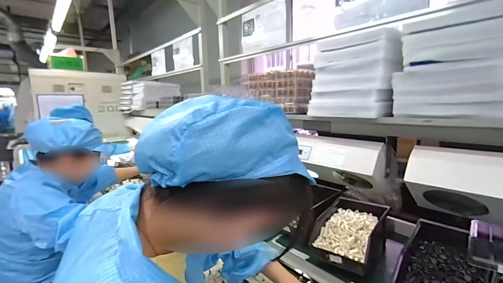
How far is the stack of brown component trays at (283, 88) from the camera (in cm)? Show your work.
Edges: (242, 83), (312, 83)
Physical span ≈ 25.1 cm
Span in the image = 312 − 242 = 70 px
Focal length ≈ 260 px
Distance from the camera = focal length × physical span ÷ span in the image = 260 × 25.1 ÷ 70 = 93.2 cm
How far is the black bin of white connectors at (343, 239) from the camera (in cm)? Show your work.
Edges: (314, 222), (385, 246)
Physical span ≈ 22.0 cm
Span in the image = √((385 − 314)² + (246 − 222)²) = 75 px
Distance from the camera = focal length × physical span ÷ span in the image = 260 × 22.0 ÷ 75 = 76.3 cm
